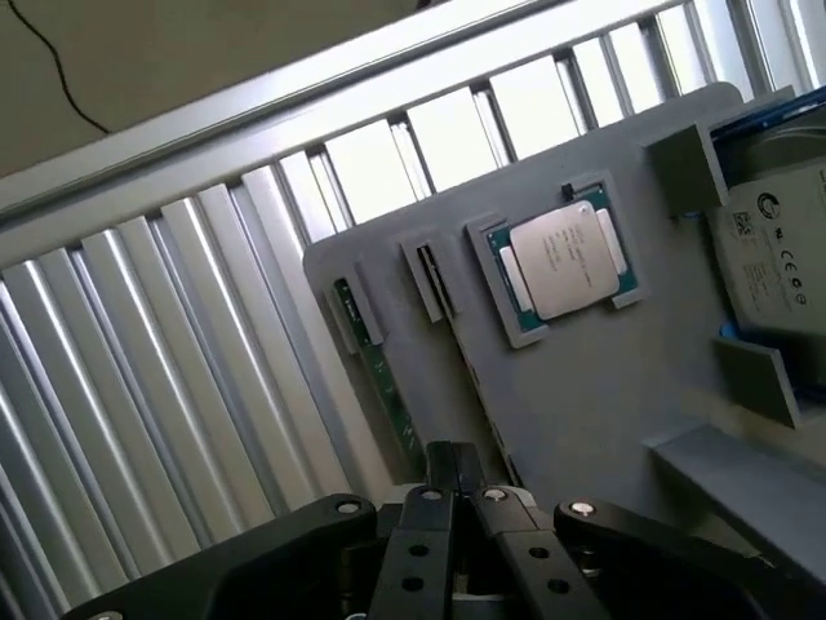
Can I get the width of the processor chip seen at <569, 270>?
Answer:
3.8 centimetres or so.
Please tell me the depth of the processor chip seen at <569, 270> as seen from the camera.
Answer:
About 21.6 centimetres from the camera.
